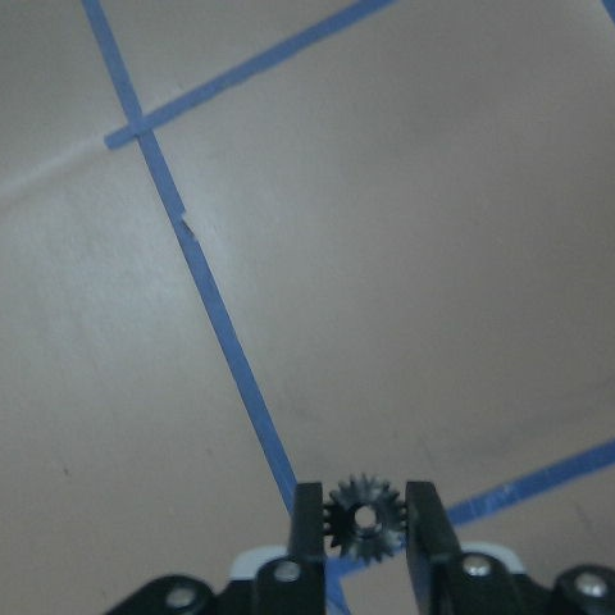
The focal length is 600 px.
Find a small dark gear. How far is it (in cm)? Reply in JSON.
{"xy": [364, 538], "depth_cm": 13.9}
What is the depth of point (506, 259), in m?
0.28
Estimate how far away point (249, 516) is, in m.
0.30
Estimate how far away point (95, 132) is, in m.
0.33
